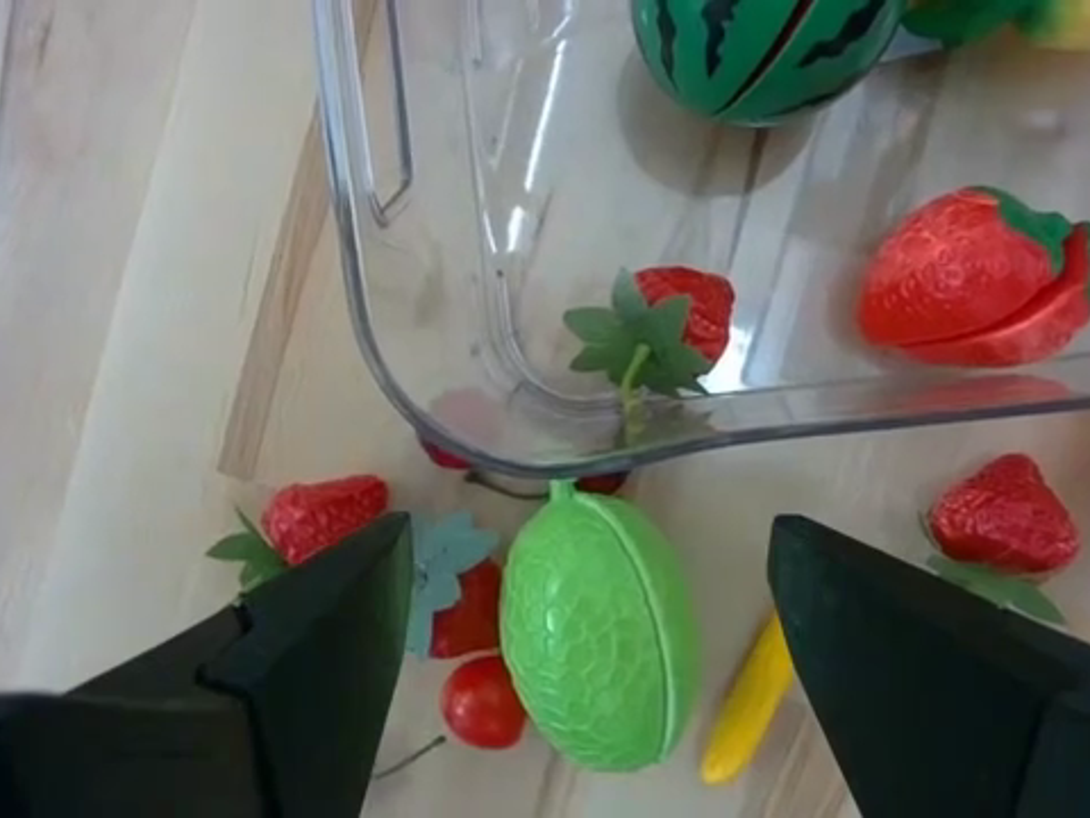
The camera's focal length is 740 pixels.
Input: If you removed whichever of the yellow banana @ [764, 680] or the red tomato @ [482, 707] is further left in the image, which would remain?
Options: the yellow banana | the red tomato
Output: the yellow banana
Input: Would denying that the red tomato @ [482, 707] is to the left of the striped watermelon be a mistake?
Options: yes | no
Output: yes
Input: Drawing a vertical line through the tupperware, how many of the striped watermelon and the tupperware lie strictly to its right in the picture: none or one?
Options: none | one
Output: one
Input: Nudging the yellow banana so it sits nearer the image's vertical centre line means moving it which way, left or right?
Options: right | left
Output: left
